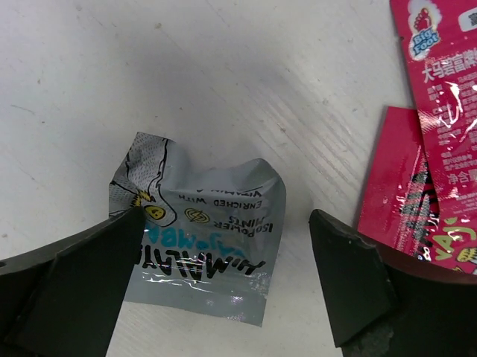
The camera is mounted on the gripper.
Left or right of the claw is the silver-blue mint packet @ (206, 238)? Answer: left
